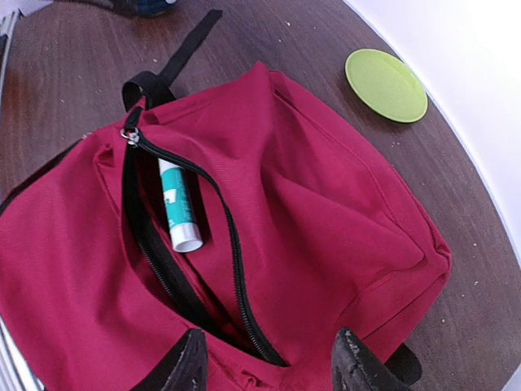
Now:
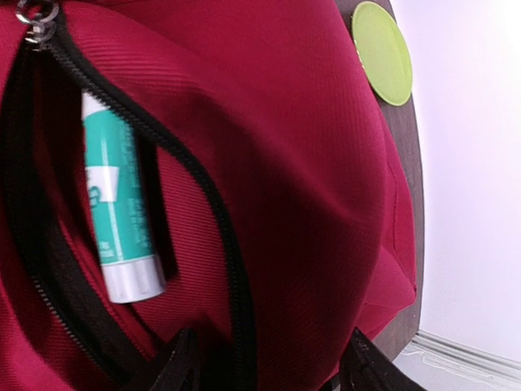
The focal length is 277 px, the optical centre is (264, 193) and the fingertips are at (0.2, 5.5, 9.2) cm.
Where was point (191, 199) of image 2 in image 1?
[213, 199]
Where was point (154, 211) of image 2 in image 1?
[197, 208]
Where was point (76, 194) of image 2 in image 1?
[160, 209]
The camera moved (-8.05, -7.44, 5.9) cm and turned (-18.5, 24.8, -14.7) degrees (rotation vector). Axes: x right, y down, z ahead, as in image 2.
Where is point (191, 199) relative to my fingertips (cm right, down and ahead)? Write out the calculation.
In image 1: (213, 199)
Lens distortion: small
With the camera's turn undone = (213, 199) rotated by (18.5, -24.8, 14.7) degrees = (74, 62)
Shift in y = 62 - 199 = -137 px
Pixels from centre = 62 - 193 = -131 px
Depth = (focal length * move down - pixels from centre * move ahead) / shift = (277 * (-7.44) - (-131) * 5.9) / (-137) = (-2060.88 - (-772.9)) / (-137) = -1287.98 / (-137) = 9.4 cm
Right of the camera = (x - centre x) * depth / focal length = (191 - 264) * 9.4 / 277 = -2.5 cm
Down from the camera = (y - centre y) * depth / focal length = (199 - 193) * 9.4 / 277 = 0.2 cm
Offset = (right, down, depth) - fingertips = (-2.5, 0.2, 9.4) - (0.2, 5.5, 9.2) = (-2.7, -5.3, 0.2) cm
Between the fingers? no
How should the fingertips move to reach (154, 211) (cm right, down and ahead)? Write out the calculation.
In image 1: (197, 208)
Lens distortion: small
With the camera's turn undone = (197, 208) rotated by (18.5, -24.8, 14.7) degrees = (48, 66)
Shift in y = 66 - 211 = -145 px
Pixels from centre = 66 - 193 = -127 px
Depth = (focal length * move down - pixels from centre * move ahead) / shift = (277 * (-7.44) - (-127) * 5.9) / (-145) = (-2060.88 - (-749.3)) / (-145) = -1311.58 / (-145) = 9.0 cm
Right of the camera ~ -3.8 cm
Down from the camera ~ 0.6 cm
Offset = (right, down, depth) - fingertips = (-3.8, 0.6, 9.0) - (0.2, 5.5, 9.2) = (-4.0, -4.9, -0.2) cm
Between the fingers? no
